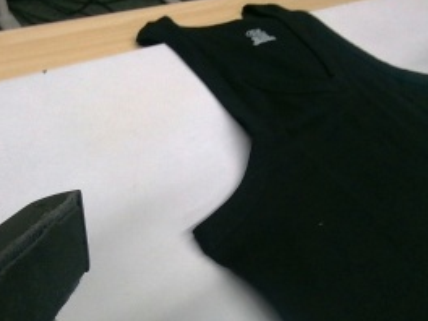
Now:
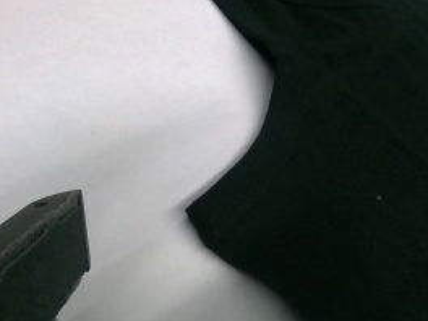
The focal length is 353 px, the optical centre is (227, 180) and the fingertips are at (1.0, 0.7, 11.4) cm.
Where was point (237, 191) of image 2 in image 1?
[225, 219]
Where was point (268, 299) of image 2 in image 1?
[254, 297]
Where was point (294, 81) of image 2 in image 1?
[265, 148]
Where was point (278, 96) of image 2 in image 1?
[254, 158]
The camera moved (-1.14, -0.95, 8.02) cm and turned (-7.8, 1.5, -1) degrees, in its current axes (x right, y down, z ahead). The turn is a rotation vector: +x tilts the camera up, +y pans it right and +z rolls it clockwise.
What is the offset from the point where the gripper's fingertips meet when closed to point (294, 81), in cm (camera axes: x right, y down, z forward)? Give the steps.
In image 1: (265, 148)
Lens distortion: small
Without the rotation = (265, 148) rotated by (7.8, -1.5, 1) degrees = (257, 99)
Parallax in x = 257 − 294 = -37 px
Pixels from centre = 257 − 227 = 30 px
Depth = (focal length × move right − pixels from centre × move ahead) / parallax = (353 × (-1.14) − 30 × 8.02) / (-37) = (-402.42 − 240.6) / (-37) = -643.02 / (-37) = 17.4 cm
Right of the camera = (x − centre x) × depth / focal length = (294 − 227) × 17.4 / 353 = 3.3 cm
Down from the camera = (y − centre y) × depth / focal length = (81 − 180) × 17.4 / 353 = -4.9 cm
Offset = (right, down, depth) − fingertips = (3.3, -4.9, 17.4) − (1.0, 0.7, 11.4) = (2.3, -5.6, 6.0) cm
Between the fingers? no
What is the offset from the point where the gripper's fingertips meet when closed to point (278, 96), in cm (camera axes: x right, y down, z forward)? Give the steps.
In image 1: (254, 158)
Lens distortion: small
Without the rotation = (254, 158) rotated by (7.8, -1.5, 1) degrees = (246, 110)
Parallax in x = 246 − 278 = -32 px
Pixels from centre = 246 − 227 = 19 px
Depth = (focal length × move right − pixels from centre × move ahead) / parallax = (353 × (-1.14) − 19 × 8.02) / (-32) = (-402.42 − 152.38) / (-32) = -554.8 / (-32) = 17.3 cm
Right of the camera = (x − centre x) × depth / focal length = (278 − 227) × 17.3 / 353 = 2.5 cm
Down from the camera = (y − centre y) × depth / focal length = (96 − 180) × 17.3 / 353 = -4.1 cm
Offset = (right, down, depth) − fingertips = (2.5, -4.1, 17.3) − (1.0, 0.7, 11.4) = (1.5, -4.8, 5.9) cm
Between the fingers? no
